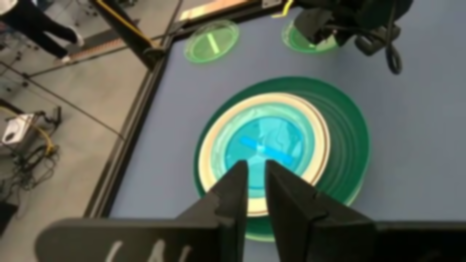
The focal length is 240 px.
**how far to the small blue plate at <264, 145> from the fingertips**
248 millimetres

